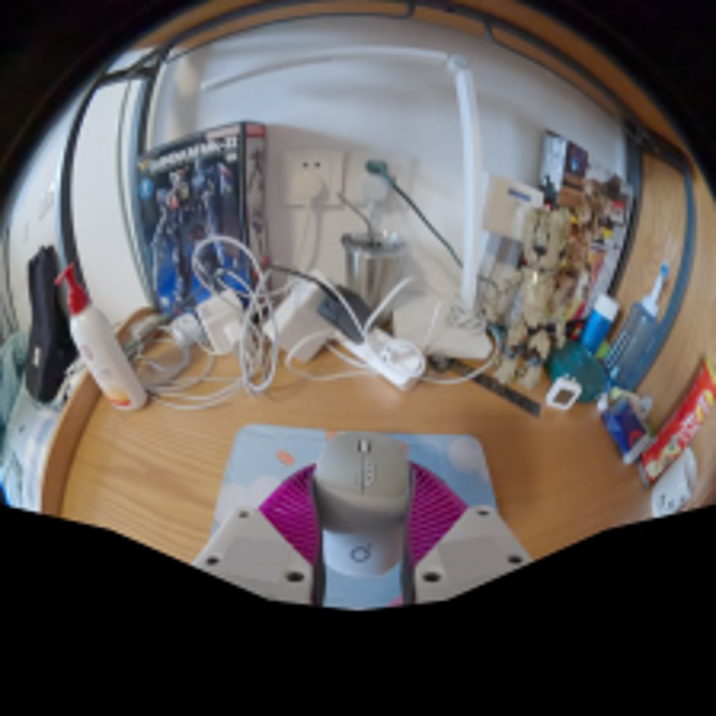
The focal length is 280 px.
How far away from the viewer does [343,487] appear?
11.9cm

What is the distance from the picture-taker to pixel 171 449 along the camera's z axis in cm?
24.2

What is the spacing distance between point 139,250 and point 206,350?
9.74 inches

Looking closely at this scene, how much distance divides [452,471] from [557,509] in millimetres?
139

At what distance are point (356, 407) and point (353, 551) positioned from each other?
0.188 meters

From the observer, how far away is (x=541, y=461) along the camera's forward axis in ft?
0.830

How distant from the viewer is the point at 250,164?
0.268 metres

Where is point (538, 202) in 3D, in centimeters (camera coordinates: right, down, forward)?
(25.4, -21.7, 28.5)

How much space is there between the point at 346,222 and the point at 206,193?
20.8cm

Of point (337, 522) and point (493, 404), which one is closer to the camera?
point (337, 522)

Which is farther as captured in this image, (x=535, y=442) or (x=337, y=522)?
(x=535, y=442)

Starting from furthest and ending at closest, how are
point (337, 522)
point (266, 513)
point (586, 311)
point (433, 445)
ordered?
1. point (586, 311)
2. point (433, 445)
3. point (337, 522)
4. point (266, 513)

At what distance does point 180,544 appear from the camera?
0.546ft

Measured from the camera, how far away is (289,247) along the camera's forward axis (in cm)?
40.5

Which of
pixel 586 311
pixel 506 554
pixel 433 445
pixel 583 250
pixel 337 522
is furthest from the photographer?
pixel 586 311

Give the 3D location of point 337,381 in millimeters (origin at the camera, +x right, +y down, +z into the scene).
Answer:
(-26, 30, 335)

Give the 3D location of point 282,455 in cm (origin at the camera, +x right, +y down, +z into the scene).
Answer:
(-7.4, 9.6, 25.5)

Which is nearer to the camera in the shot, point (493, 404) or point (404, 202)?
point (493, 404)

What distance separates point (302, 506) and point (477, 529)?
7.2cm

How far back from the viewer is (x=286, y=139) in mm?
291

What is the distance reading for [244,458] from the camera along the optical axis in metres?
0.247

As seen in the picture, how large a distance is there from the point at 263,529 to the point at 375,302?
31.7 cm

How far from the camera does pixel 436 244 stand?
1.299ft
